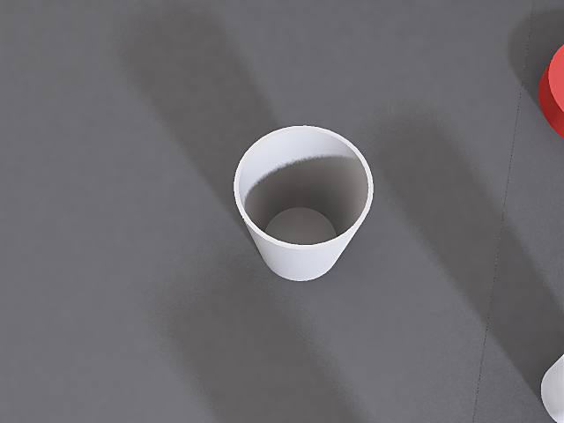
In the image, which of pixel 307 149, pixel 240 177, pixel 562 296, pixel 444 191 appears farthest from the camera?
pixel 444 191

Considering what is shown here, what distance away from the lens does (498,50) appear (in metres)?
0.586

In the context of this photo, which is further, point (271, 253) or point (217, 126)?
point (217, 126)

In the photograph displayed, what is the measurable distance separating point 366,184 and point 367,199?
0.043 feet

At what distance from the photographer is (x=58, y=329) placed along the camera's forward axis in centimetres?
48.1

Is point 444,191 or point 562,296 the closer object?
point 562,296

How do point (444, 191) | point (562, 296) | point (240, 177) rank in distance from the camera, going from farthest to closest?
point (444, 191), point (562, 296), point (240, 177)

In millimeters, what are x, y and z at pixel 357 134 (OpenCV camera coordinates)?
(62, -63, 550)

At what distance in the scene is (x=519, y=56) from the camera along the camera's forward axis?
58.3cm

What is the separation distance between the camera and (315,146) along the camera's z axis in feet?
1.487

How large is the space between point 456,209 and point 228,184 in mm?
180

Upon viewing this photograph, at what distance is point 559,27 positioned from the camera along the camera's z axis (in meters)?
0.596

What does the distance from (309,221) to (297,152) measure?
7.2 cm

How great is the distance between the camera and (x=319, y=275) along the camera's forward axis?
492mm

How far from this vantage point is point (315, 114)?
55.9 cm

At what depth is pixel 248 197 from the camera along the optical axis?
1.478 feet

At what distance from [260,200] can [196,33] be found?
0.199 meters

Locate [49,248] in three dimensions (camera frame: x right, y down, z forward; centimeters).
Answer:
(-17.6, 2.8, 50.8)

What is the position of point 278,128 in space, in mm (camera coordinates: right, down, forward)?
(-3, -69, 553)

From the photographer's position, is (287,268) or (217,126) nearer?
(287,268)

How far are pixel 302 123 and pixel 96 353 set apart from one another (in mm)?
242

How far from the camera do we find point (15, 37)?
1.945 ft

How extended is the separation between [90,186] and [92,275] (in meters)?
0.075
